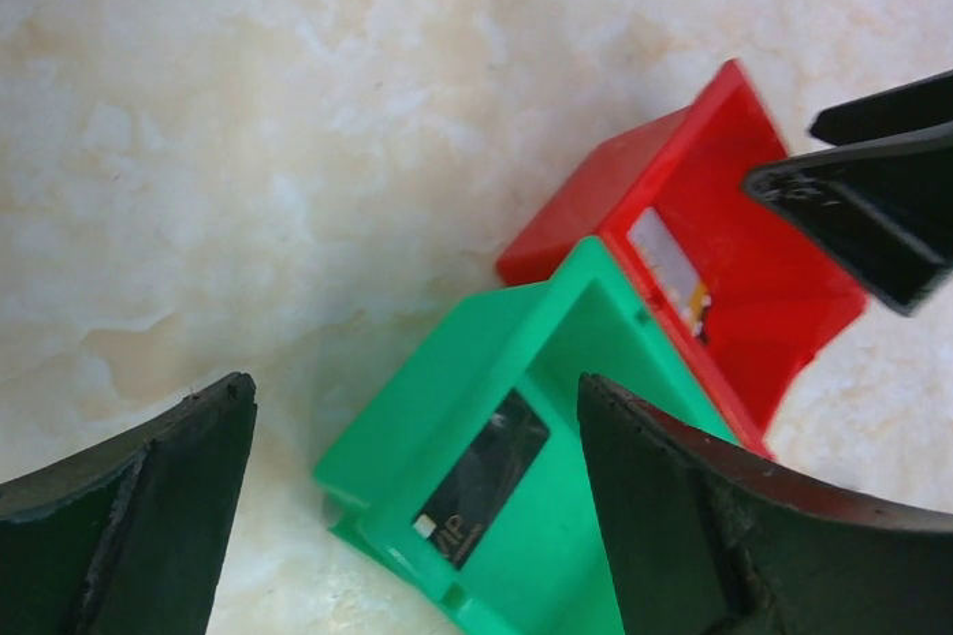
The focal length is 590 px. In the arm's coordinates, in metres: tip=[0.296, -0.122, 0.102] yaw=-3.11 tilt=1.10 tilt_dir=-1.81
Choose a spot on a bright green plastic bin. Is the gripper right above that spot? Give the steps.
Bright green plastic bin: at (522, 336)
Spot straight below the gripper: (307, 396)
Gap right in the image: about 0.040 m
Gap up in the image: about 0.016 m
Image right, in the arm's axes = (cos(yaw), sin(yaw)) = (cos(-3.11), sin(-3.11)) = (-1.000, -0.032)
Image up, in the arm's axes = (-sin(yaw), cos(yaw)) = (0.032, -1.000)
Move = gap right * image right + gap up * image up = 0.040 * (-1.000, -0.032) + 0.016 * (0.032, -1.000) = (-0.039, -0.017) m
Goal = tip + move = (0.296, -0.122) + (-0.039, -0.017) = (0.257, -0.139) m
Length of the move = sqrt((-0.039)^2 + (-0.017)^2) = 0.043 m
Lined up (within 0.02 m)? 0.043 >= 0.02, so no
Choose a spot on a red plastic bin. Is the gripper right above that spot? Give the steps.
Red plastic bin: at (652, 189)
Spot straight below the gripper: (307, 396)
Gap right in the image: about 0.098 m
Gap up in the image: about 0.073 m
Image right, in the arm's axes = (cos(yaw), sin(yaw)) = (cos(-3.11), sin(-3.11)) = (-1.000, -0.032)
Image up, in the arm's axes = (-sin(yaw), cos(yaw)) = (0.032, -1.000)
Move = gap right * image right + gap up * image up = 0.098 * (-1.000, -0.032) + 0.073 * (0.032, -1.000) = (-0.096, -0.076) m
Goal = tip + move = (0.296, -0.122) + (-0.096, -0.076) = (0.200, -0.198) m
Length of the move = sqrt((-0.096)^2 + (-0.076)^2) = 0.122 m
Lined up (within 0.02 m)? 0.122 >= 0.02, so no
